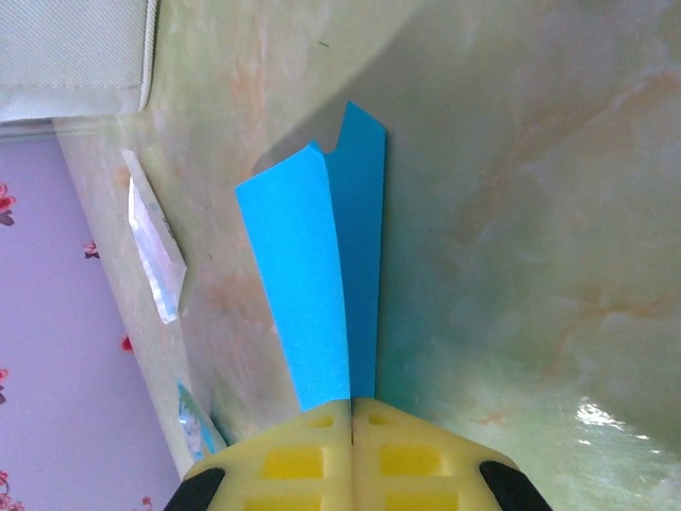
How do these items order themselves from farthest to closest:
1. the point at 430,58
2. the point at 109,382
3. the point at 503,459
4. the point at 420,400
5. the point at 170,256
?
the point at 109,382 → the point at 170,256 → the point at 420,400 → the point at 430,58 → the point at 503,459

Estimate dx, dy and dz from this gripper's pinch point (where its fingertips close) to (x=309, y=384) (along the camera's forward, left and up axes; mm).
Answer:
(61, 14, -11)

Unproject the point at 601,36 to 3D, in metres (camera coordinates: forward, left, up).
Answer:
(0.066, -0.041, 0.035)

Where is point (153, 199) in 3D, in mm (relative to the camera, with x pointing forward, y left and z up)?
(282, 130, 39)

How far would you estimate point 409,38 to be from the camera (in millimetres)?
94

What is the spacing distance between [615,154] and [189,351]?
13.28 inches

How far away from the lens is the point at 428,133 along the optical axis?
97 millimetres

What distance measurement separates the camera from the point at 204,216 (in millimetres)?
227

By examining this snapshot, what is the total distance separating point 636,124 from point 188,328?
1.043 ft

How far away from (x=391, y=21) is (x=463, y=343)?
0.081 meters

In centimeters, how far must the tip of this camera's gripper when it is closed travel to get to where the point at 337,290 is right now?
3.5

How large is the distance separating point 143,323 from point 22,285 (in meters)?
0.313

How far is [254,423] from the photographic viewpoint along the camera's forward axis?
0.258 m

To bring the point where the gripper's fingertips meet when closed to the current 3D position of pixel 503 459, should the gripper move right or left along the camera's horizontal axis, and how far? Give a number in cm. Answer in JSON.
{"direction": "right", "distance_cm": 2.4}

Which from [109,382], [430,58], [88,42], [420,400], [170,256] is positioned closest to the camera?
[430,58]

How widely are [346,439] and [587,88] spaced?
0.238 feet

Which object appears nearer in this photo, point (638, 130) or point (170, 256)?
point (638, 130)

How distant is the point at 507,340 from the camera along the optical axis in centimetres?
9.6

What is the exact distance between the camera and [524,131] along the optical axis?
0.080m

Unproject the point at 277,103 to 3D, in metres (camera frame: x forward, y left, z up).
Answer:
(0.143, 0.023, 0.053)

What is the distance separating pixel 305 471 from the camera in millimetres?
73

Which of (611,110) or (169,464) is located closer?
(611,110)

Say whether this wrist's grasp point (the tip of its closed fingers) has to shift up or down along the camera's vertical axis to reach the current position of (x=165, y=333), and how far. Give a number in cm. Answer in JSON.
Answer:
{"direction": "down", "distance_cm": 3.9}

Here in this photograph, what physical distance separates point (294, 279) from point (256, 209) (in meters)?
0.032

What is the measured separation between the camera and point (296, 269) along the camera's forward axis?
0.137 meters

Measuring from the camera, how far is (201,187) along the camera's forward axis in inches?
8.62
